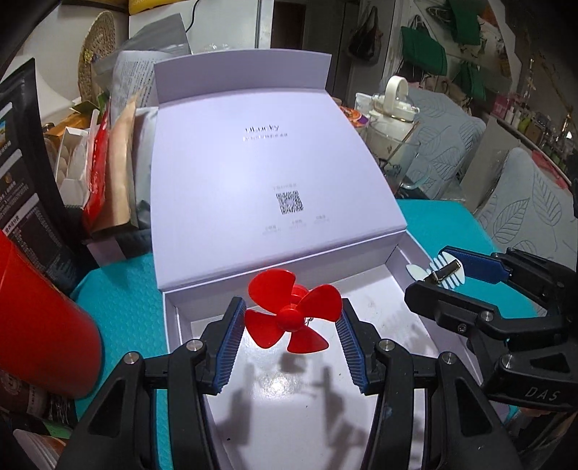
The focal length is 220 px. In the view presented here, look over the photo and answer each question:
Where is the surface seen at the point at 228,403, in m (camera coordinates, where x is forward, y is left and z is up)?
(0.134, 0.046, -0.122)

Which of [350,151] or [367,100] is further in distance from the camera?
[367,100]

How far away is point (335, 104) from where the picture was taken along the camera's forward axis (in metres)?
0.24

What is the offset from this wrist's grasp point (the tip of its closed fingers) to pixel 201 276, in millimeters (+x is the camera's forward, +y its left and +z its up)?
(12, 59, 13)

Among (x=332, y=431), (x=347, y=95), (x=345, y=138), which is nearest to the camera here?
(x=332, y=431)

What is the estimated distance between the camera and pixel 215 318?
17.8 cm

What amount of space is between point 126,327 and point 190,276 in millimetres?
104

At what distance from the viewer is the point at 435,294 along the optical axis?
8.9 cm

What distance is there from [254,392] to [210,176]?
176mm

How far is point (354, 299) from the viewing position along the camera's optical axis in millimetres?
203

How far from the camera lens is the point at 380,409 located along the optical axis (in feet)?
0.16

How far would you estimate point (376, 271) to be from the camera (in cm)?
22.4

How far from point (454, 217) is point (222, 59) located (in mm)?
413

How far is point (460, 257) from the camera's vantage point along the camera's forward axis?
0.407 ft

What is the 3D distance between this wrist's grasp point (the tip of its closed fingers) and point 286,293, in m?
0.03

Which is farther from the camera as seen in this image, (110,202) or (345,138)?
(345,138)

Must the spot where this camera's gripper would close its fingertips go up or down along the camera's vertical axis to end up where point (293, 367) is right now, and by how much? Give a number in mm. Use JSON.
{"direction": "down", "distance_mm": 64}

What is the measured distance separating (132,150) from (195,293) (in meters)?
0.19

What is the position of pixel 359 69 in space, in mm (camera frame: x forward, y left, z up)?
(1552, -691, 1678)

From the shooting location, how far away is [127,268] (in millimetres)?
191

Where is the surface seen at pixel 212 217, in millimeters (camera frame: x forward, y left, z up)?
(158, 56, 20)

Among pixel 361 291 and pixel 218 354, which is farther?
pixel 361 291

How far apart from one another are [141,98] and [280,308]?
0.34m

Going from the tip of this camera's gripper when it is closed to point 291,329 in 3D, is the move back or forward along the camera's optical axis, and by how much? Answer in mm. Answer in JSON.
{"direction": "back", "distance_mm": 24}

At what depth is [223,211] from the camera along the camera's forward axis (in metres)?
0.16

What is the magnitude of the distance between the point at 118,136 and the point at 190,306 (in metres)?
0.19

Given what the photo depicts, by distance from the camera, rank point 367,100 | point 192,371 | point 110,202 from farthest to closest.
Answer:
point 367,100 > point 110,202 > point 192,371
